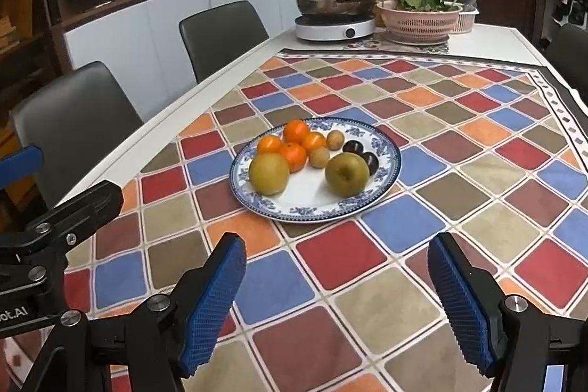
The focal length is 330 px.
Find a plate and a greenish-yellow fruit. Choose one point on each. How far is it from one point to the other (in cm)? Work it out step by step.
Plate: pixel (306, 201), depth ≈ 37.0 cm
Greenish-yellow fruit: pixel (268, 169), depth ≈ 36.3 cm
Difference across the image ≈ 5.6 cm
Depth difference = 37.0 - 36.3 = 0.7 cm
Total distance = sqrt(difference across the image^2 + depth difference^2) = sqrt(5.6^2 + 0.7^2) = 5.6 cm
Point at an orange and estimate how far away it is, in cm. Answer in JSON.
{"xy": [294, 153], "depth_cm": 40.2}
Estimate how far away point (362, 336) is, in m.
0.232
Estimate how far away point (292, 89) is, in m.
0.651
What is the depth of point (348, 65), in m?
0.760
